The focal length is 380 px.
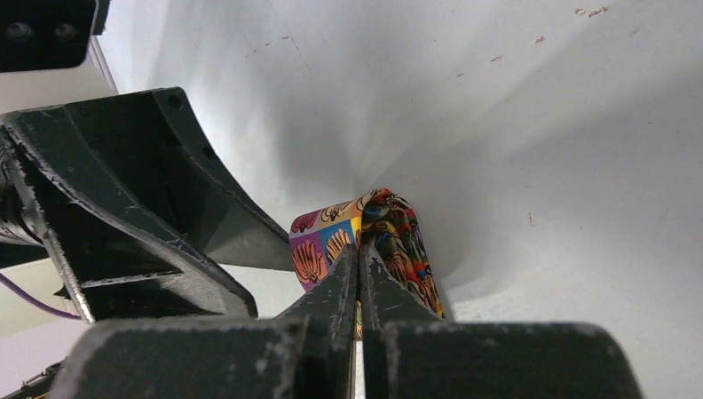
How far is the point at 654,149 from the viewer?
0.104m

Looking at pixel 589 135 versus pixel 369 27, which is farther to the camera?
pixel 369 27

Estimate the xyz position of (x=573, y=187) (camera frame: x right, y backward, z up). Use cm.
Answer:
(7.2, -12.1, 0.4)

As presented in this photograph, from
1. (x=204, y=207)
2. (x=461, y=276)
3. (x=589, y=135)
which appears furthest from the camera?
(x=204, y=207)

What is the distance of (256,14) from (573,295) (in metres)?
0.224

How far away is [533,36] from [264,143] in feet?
0.587

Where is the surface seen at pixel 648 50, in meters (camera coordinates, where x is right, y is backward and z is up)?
(0.080, -0.101, 0.040)

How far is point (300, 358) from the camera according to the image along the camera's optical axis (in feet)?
0.124

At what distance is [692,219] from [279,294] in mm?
243

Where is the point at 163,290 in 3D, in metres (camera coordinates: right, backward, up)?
(-0.087, -0.178, -0.042)

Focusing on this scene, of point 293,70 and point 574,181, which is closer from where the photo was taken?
point 574,181

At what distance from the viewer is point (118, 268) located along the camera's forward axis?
0.579ft

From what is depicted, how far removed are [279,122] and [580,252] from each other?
0.179 m

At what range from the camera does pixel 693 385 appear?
0.351 feet

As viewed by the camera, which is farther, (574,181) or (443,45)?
(443,45)

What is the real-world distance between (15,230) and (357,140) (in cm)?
19.5

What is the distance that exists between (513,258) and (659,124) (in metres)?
0.062

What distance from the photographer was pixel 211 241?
0.216 m

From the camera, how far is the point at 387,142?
0.579 feet

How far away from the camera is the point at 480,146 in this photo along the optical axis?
0.142 m

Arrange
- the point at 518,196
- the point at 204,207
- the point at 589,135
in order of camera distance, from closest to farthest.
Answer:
1. the point at 589,135
2. the point at 518,196
3. the point at 204,207

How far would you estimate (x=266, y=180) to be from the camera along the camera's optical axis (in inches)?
10.38

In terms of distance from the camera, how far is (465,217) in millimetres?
153
